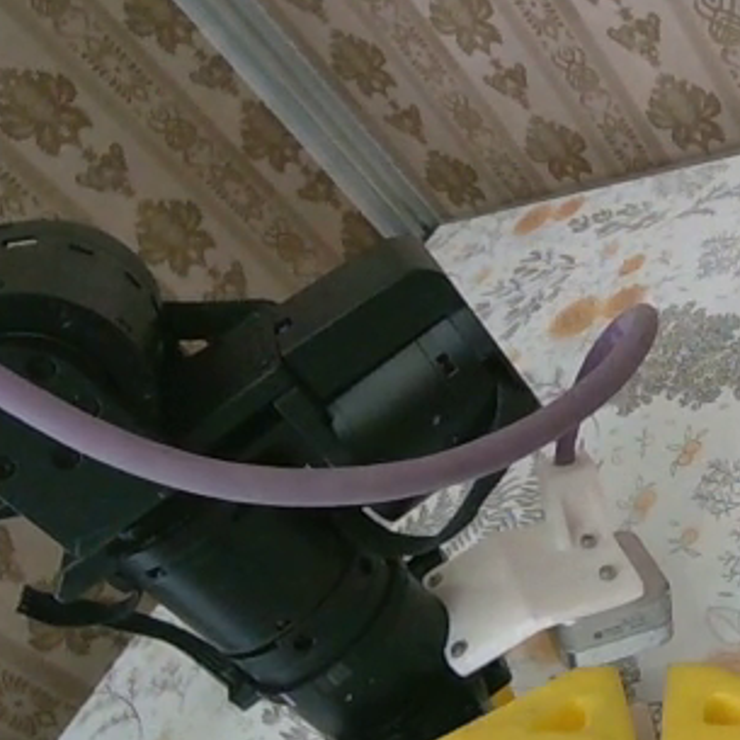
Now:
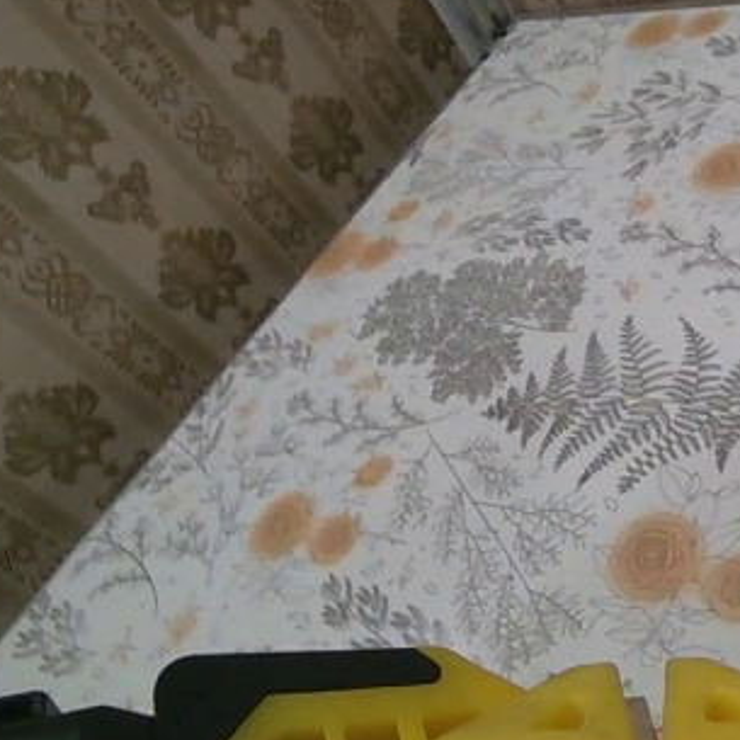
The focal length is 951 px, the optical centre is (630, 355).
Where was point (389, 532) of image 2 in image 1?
hidden
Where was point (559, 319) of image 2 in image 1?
hidden
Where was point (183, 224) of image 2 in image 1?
hidden
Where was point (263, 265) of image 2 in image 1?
hidden
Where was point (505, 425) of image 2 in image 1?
hidden
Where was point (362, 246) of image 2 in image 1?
hidden
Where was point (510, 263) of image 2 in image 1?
hidden
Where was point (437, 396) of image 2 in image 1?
hidden
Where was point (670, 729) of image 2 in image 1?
on the gripper
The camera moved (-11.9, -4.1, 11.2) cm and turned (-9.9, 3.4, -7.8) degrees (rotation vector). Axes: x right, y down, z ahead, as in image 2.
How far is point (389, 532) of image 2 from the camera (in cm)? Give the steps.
Same point in image 1: hidden, so can't triangulate
Estimated depth ≈ 45.3 cm
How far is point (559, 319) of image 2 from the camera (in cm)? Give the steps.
Same point in image 1: hidden, so can't triangulate
Estimated depth ≈ 50.2 cm
